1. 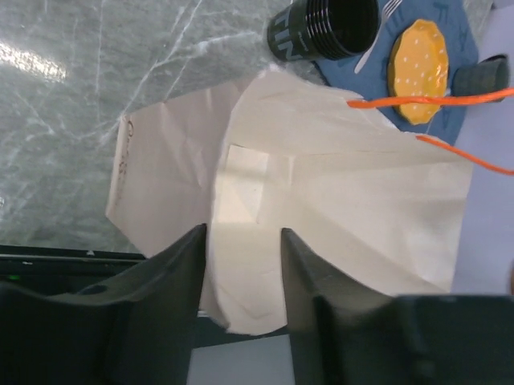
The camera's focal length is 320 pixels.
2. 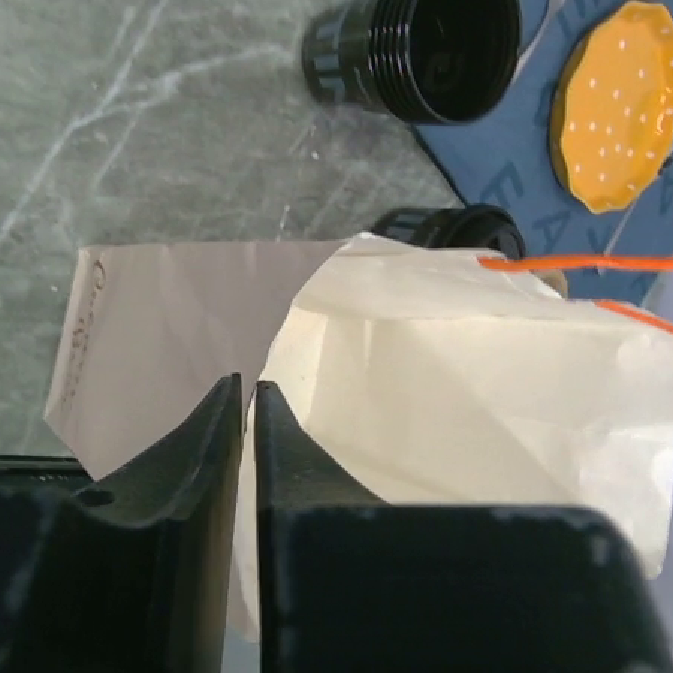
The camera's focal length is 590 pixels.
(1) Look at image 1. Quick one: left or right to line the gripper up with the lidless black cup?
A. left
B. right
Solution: B
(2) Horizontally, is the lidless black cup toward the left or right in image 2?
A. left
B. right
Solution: B
